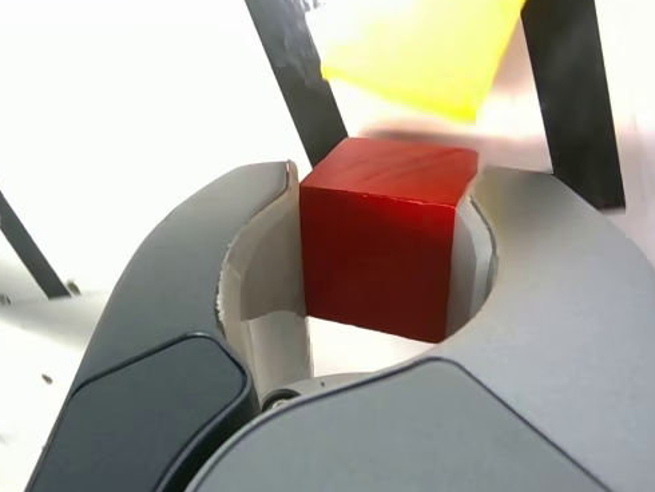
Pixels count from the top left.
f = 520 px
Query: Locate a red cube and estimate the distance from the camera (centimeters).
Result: (385, 238), 11.8 cm
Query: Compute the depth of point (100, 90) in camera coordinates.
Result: 20.4 cm
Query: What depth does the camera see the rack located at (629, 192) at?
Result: Not in the image
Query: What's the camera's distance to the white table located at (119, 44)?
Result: 19.0 cm
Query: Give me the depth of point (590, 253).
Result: 7.9 cm
